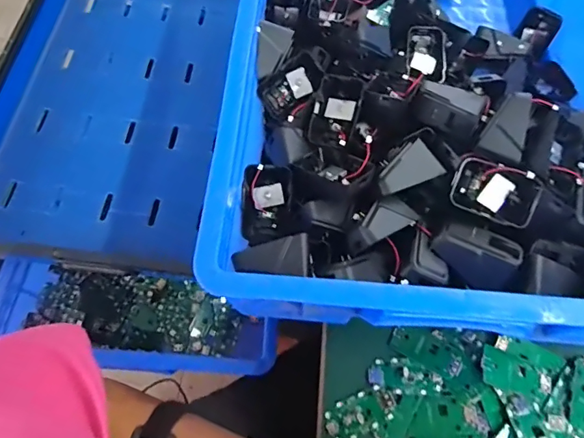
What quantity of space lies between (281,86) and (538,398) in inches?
14.70

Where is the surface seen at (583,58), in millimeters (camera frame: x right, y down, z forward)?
(331, -185, 493)

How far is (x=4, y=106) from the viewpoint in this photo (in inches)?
28.60

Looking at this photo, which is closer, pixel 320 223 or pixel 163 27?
pixel 320 223

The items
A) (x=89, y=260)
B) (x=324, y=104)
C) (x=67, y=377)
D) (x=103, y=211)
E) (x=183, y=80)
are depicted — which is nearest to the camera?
(x=67, y=377)

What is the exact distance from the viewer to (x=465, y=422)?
1.355ft

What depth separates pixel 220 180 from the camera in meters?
0.368

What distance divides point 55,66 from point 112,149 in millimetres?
211

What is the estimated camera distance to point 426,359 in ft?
1.448

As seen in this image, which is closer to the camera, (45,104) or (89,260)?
(89,260)

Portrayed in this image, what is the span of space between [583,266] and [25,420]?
421 millimetres

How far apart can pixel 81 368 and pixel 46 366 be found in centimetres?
3.9

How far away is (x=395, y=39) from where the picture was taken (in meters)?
0.556

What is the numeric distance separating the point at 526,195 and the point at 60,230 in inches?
23.97

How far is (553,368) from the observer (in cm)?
43.7

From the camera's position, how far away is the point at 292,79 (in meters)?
0.456

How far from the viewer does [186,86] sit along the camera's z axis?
30.14 inches

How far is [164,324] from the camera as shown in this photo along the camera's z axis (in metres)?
0.746

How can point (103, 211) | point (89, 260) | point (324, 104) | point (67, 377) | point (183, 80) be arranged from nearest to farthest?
point (67, 377) < point (324, 104) < point (89, 260) < point (103, 211) < point (183, 80)

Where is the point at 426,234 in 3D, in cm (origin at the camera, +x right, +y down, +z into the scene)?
(11.5, 1.0, 39.0)

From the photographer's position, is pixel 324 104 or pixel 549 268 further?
pixel 324 104

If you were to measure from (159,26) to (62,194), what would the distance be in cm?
37.3

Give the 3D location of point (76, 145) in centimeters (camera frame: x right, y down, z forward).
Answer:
(-34.7, -12.1, 70.2)
